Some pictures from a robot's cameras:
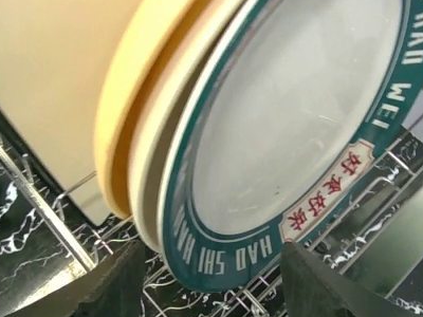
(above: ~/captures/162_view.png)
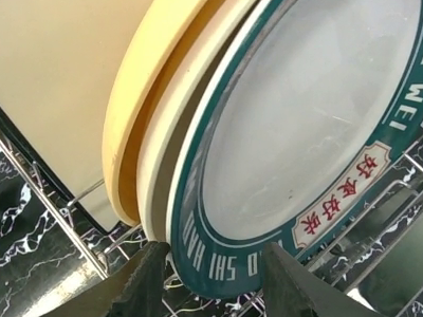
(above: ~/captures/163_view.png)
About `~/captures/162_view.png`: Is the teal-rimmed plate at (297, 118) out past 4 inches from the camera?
yep
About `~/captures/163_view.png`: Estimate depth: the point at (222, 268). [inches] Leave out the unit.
8.0
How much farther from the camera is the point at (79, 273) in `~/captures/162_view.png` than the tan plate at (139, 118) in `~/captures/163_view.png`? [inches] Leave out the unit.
17.0
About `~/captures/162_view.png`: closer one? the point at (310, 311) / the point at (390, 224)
point at (310, 311)
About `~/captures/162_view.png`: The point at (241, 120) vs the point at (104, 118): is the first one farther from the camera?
yep
